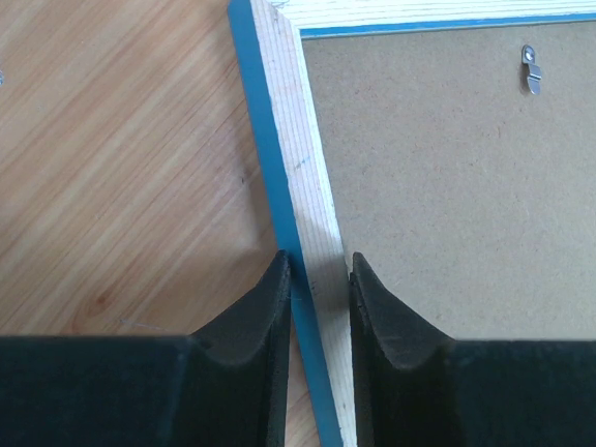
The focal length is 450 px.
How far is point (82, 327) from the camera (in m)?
0.125
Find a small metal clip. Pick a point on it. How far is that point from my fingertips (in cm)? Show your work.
Where the fingertips would meet: pixel (324, 259), depth ≈ 14.9 cm
Small metal clip: pixel (533, 71), depth ≈ 20.2 cm
Forward = object depth - fingertip depth = 20.2 - 14.9 = 5.3 cm
Right of the fingertips ≈ 9.5 cm
Down from the fingertips ≈ -7.8 cm
Straight-line distance = √(forward² + right² + down²) = √(5.3² + 9.5² + (-7.8)²) = 13.4 cm
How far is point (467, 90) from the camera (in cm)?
18.4
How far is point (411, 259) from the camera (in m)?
0.169
